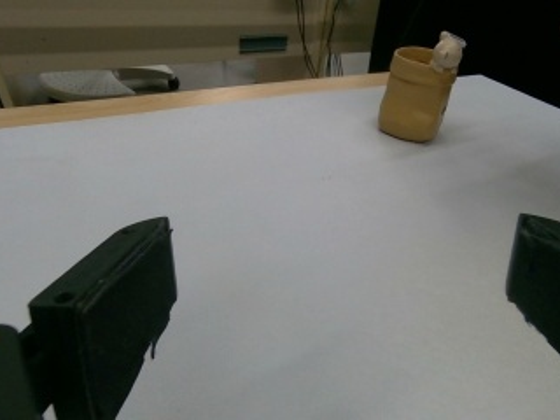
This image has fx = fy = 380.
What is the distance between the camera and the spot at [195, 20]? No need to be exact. I'd say 1349 mm.
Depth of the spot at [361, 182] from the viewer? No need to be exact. The depth is 324 mm.
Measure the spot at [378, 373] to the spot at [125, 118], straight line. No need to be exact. I get 332 mm.
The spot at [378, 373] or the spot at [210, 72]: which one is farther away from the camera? the spot at [210, 72]
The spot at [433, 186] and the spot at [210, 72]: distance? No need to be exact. Around 2180 mm, point to point.
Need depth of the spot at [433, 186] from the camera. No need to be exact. Depth: 328 mm.
